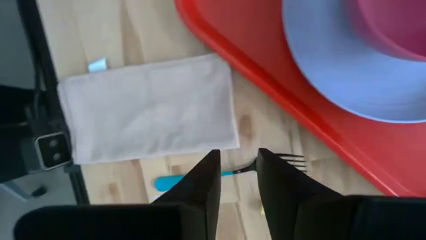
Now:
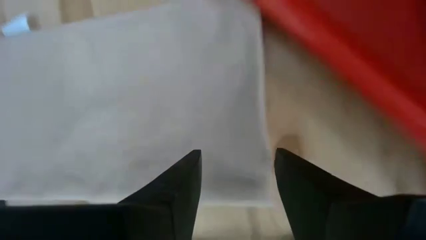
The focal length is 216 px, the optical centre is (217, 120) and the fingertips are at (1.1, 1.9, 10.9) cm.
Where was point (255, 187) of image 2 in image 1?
[229, 139]
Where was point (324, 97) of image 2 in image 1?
[259, 97]
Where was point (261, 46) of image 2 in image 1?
[231, 80]
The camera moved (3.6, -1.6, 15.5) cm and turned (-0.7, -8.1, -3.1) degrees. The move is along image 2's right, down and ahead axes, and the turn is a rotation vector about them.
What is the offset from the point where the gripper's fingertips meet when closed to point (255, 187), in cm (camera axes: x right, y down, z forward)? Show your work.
Same point in image 1: (229, 139)
Lens distortion: small
Corrected for the turn = (229, 139) rotated by (0.7, 8.1, 3.1) degrees = (259, 138)
Parallax in y = 138 − 187 = -49 px
Pixels from centre = 138 − 120 = 18 px
Depth = (focal length × move down − pixels from centre × move ahead) / parallax = (216 × (-1.6) − 18 × 15.5) / (-49) = (-345.6 − 279) / (-49) = -624.6 / (-49) = 12.7 cm
Right of the camera = (x − centre x) × depth / focal length = (255 − 217) × 12.7 / 216 = 2.2 cm
Down from the camera = (y − centre y) × depth / focal length = (187 − 120) × 12.7 / 216 = 3.9 cm
From the fingertips = (right, down, depth) − fingertips = (2.2, 3.9, 12.7) − (1.1, 1.9, 10.9) = (1.1, 2.0, 1.8) cm
If I closed now, would that point be between the fingertips? no
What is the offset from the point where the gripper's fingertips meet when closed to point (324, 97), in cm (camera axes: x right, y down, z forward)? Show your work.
Same point in image 1: (259, 97)
Lens distortion: small
Corrected for the turn = (259, 97) rotated by (0.7, 8.1, 3.1) degrees = (293, 97)
Parallax in x = 293 − 324 = -31 px
Pixels from centre = 293 − 217 = 76 px
Depth = (focal length × move right − pixels from centre × move ahead) / parallax = (216 × 3.6 − 76 × 15.5) / (-31) = (777.6 − 1178) / (-31) = -400.4 / (-31) = 12.9 cm
Right of the camera = (x − centre x) × depth / focal length = (324 − 217) × 12.9 / 216 = 6.4 cm
Down from the camera = (y − centre y) × depth / focal length = (97 − 120) × 12.9 / 216 = -1.4 cm
From the fingertips = (right, down, depth) − fingertips = (6.4, -1.4, 12.9) − (1.1, 1.9, 10.9) = (5.3, -3.3, 2.0) cm
If I closed now, would that point be between the fingertips? no
